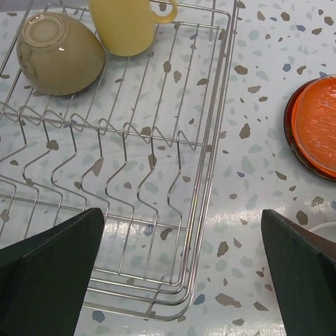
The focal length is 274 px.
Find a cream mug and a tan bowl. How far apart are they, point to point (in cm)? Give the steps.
Cream mug: pixel (125, 25), depth ≈ 34.3 cm
Tan bowl: pixel (59, 52), depth ≈ 32.9 cm
Offset in the image plane ≈ 8.7 cm
Depth offset = 34.3 - 32.9 = 1.4 cm
Distance = √(offset in the image plane² + depth offset²) = √(8.7² + 1.4²) = 8.8 cm
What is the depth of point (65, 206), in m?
0.353
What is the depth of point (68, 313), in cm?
10.8
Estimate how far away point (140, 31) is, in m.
0.361
